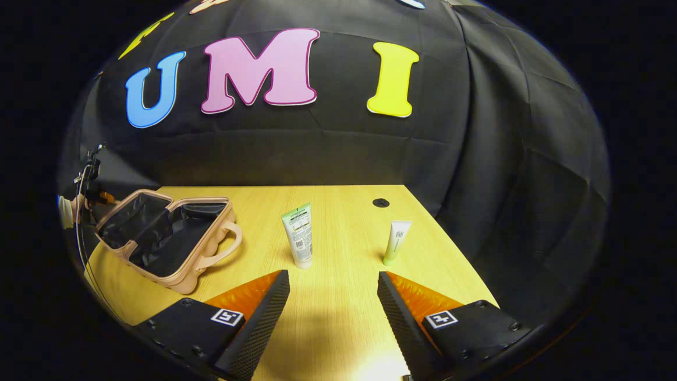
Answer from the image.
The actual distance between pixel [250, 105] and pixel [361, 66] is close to 0.35 meters.
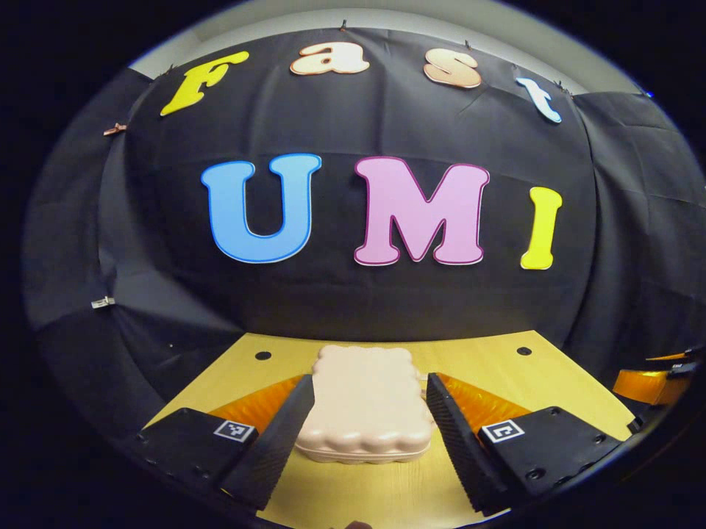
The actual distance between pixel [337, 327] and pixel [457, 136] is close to 0.71 meters.
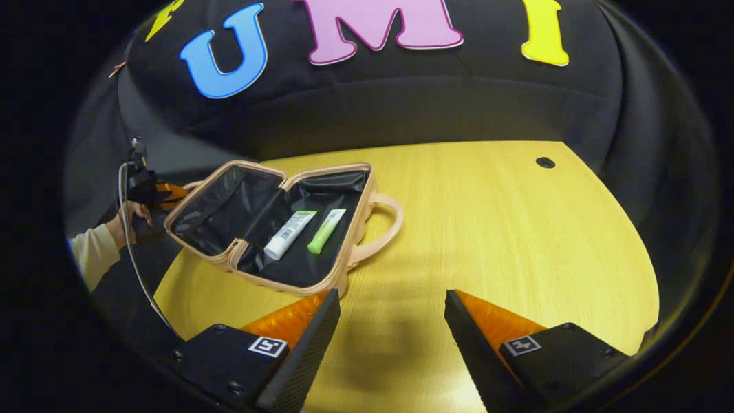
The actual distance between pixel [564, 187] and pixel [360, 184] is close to 0.48 meters.
